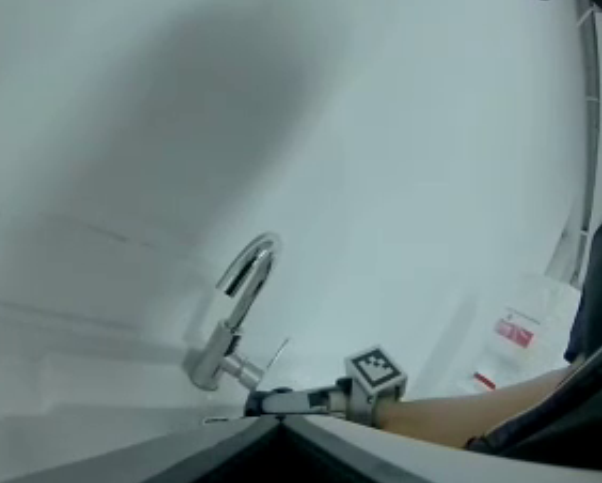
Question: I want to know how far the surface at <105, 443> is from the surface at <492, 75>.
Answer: My estimate is 1108mm.

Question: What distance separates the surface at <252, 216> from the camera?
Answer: Somewhere near 485mm.

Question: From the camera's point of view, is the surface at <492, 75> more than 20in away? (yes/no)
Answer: Yes

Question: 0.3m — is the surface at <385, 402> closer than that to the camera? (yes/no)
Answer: No

